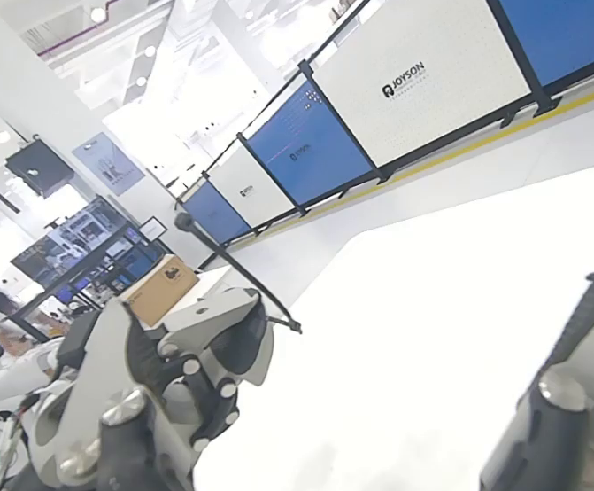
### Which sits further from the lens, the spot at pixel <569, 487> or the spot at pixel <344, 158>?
The spot at pixel <344, 158>.

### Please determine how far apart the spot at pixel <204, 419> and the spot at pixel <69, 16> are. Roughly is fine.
About 6.0 metres.

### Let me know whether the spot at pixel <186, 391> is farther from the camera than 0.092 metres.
Yes.

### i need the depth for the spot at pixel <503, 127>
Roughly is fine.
About 2.2 metres.

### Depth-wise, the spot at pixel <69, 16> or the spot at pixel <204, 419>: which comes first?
The spot at pixel <204, 419>.

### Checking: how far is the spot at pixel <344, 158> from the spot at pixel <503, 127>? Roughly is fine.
About 1.3 metres.

